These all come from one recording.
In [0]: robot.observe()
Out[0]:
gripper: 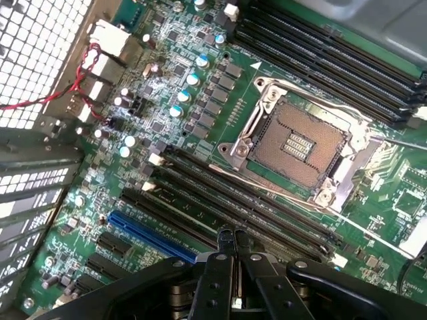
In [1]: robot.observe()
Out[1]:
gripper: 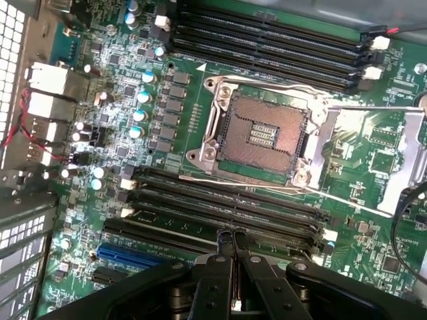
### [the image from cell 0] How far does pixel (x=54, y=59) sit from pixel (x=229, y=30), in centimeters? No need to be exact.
~11 centimetres

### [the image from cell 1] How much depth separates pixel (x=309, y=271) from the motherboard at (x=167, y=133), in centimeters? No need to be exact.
~9 centimetres

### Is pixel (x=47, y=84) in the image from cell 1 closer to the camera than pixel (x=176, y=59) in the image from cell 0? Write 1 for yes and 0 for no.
1

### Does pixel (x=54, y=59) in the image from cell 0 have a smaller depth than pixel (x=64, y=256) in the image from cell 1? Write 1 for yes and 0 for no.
1

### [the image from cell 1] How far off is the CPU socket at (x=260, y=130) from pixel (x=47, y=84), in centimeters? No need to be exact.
~15 centimetres

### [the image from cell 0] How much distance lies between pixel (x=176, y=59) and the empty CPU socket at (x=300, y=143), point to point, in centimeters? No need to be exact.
~11 centimetres

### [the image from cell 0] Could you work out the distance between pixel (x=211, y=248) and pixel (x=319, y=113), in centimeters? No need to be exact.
~13 centimetres

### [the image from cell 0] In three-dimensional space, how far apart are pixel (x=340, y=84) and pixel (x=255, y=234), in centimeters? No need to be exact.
~13 centimetres

